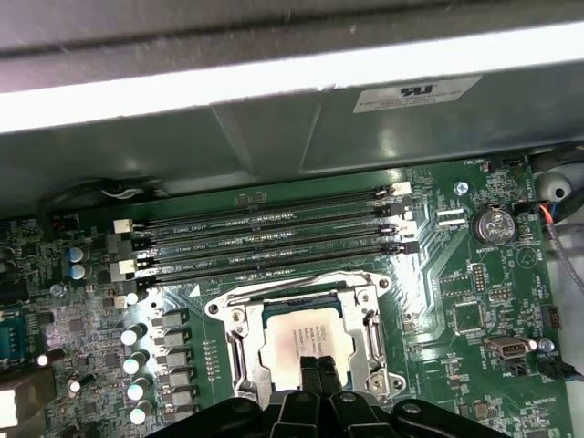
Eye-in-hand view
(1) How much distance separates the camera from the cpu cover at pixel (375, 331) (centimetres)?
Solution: 19.3 centimetres
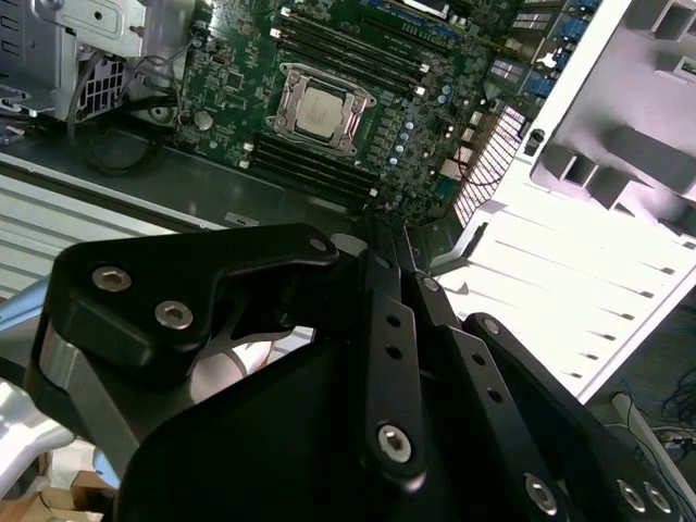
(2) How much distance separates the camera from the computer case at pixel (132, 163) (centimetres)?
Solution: 40.6 centimetres
